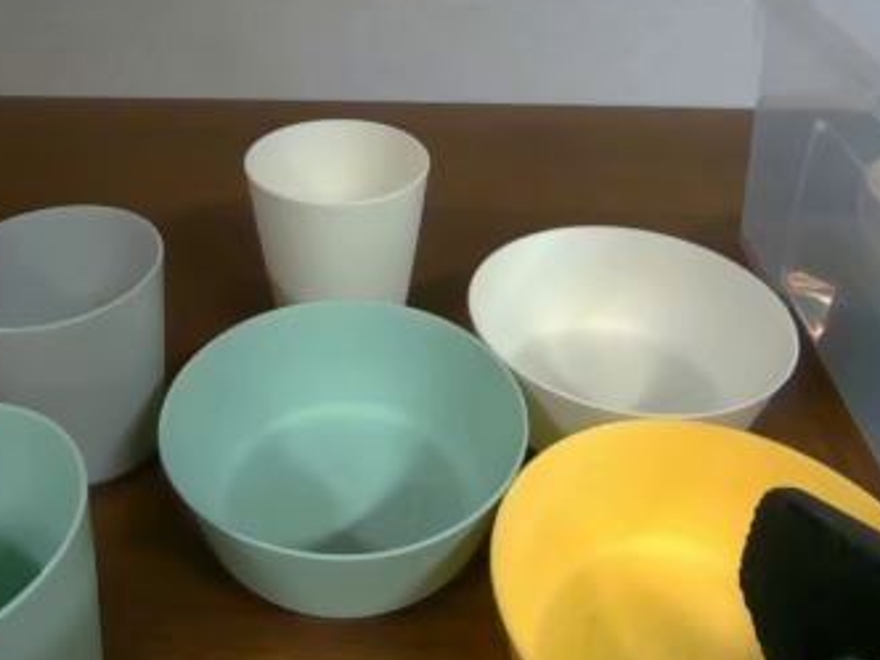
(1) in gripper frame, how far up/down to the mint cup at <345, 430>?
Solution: down: 0.141 meters
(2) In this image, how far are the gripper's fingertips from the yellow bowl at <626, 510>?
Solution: approx. 0.212 meters
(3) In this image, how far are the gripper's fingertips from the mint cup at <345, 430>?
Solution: approx. 0.240 meters
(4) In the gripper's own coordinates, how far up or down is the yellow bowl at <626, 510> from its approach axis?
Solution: down: 0.130 meters
